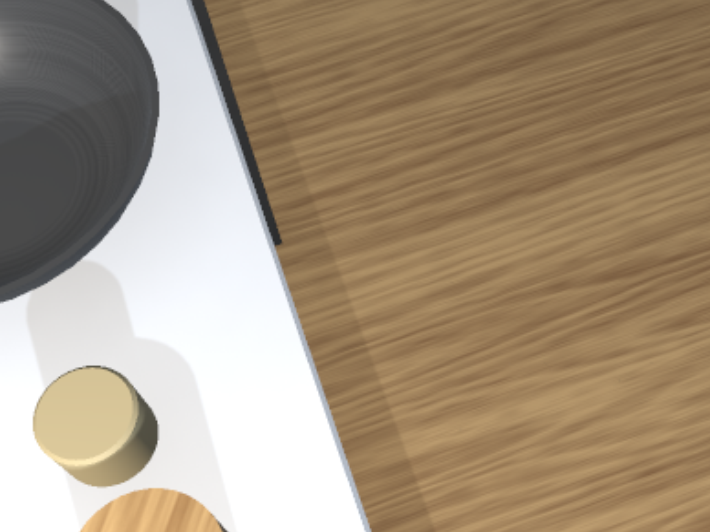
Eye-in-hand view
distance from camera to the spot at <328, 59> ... 1299 mm
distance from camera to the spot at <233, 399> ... 373 mm
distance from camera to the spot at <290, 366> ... 377 mm
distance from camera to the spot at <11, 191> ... 423 mm
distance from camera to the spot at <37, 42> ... 438 mm
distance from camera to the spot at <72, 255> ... 357 mm
